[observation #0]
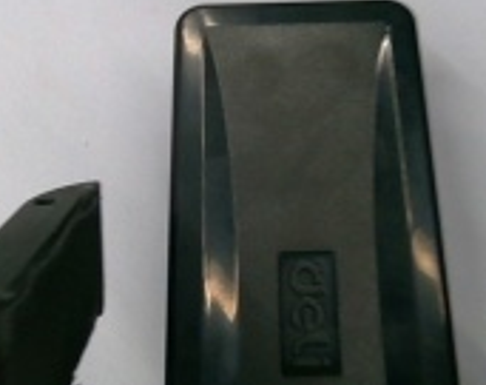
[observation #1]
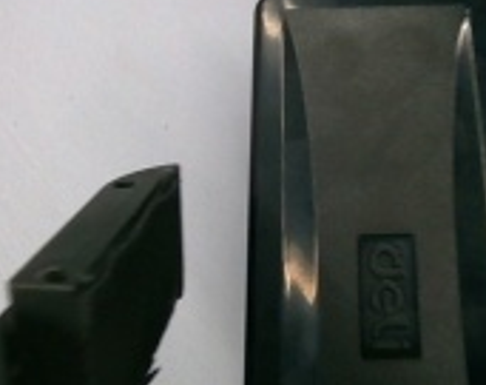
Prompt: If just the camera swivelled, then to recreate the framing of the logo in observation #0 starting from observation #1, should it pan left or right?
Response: Right

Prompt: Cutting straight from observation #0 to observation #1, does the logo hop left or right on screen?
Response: Right

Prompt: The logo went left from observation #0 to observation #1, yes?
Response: No

